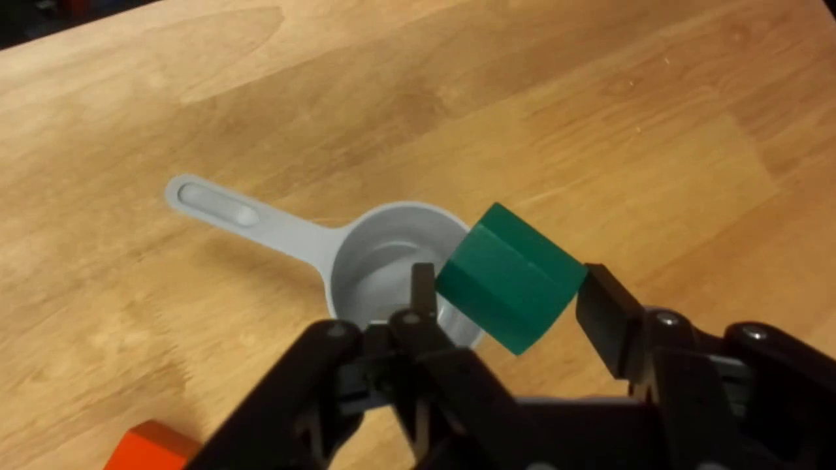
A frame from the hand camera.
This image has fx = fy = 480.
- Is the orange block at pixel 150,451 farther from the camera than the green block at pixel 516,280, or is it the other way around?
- The orange block.
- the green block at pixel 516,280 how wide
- 3.9 cm.
